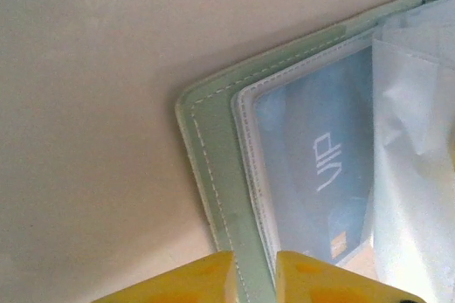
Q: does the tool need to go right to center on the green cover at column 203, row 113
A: nope
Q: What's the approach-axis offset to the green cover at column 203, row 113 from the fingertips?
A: 15 millimetres
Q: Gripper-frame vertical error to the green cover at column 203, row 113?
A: up by 39 millimetres
